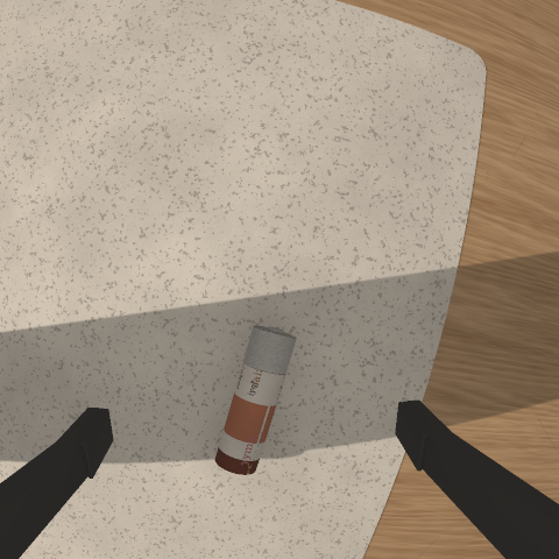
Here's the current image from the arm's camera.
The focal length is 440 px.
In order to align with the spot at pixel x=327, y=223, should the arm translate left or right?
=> Aligning the TCP with the spot at pixel x=327, y=223 requires a shift to the right.
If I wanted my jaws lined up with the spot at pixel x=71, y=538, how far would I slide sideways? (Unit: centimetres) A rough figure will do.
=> Centering the tool tip on the spot at pixel x=71, y=538 calls for a sideways translation of 11 centimetres to the left.
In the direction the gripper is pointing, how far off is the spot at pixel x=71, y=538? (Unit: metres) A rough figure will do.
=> The axial distance from the jaws to the spot at pixel x=71, y=538 is 0.06 metres.
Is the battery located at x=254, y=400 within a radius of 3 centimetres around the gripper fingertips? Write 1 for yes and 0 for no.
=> 0
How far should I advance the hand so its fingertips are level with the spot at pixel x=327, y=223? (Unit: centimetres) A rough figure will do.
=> The axial distance from the jaws to the spot at pixel x=327, y=223 is 9 centimetres.
